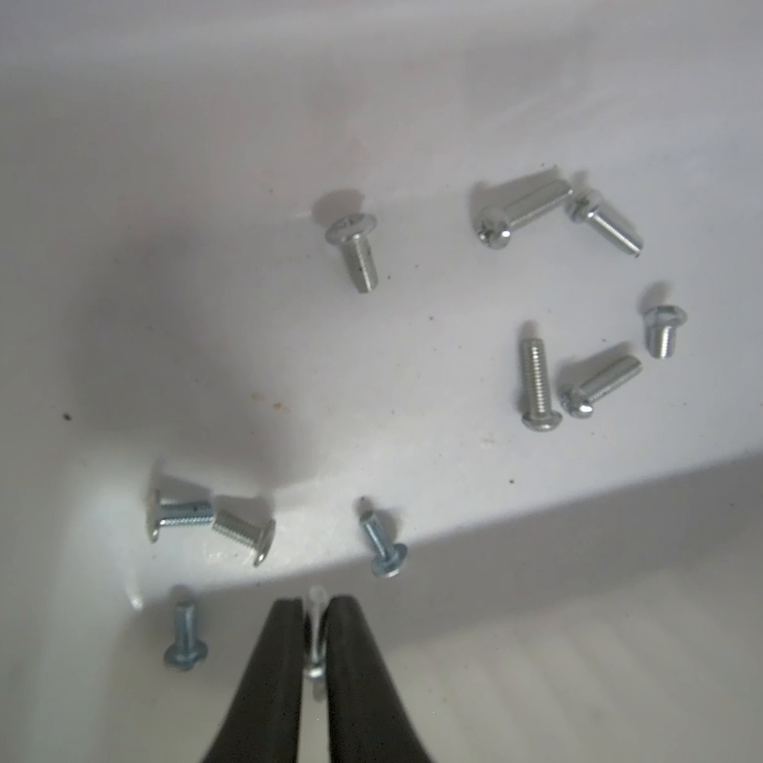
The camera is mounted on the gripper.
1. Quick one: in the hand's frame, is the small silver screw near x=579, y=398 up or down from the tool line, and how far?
up by 3 centimeters
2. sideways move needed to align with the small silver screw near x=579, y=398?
right by 7 centimeters
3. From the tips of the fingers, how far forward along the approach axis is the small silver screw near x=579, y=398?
3 centimeters
